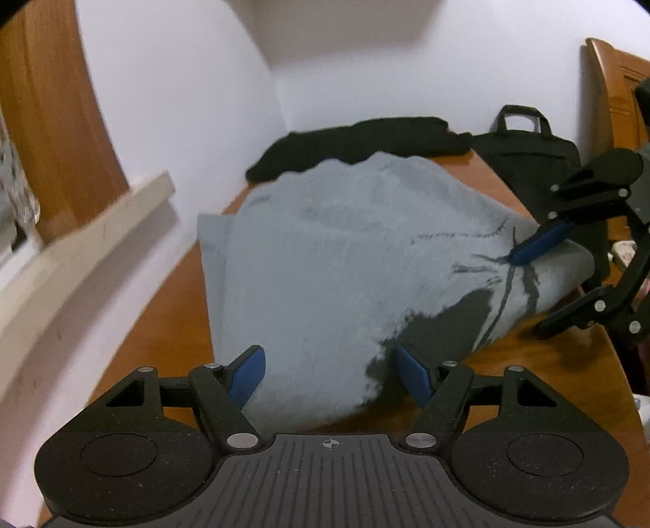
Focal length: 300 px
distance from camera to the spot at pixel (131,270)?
285 mm
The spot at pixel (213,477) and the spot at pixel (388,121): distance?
800 mm
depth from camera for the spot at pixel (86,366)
209 mm
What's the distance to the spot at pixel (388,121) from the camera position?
693 mm
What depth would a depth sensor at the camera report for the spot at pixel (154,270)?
320 mm
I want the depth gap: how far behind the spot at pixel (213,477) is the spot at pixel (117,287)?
213 mm
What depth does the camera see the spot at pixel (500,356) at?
175 mm
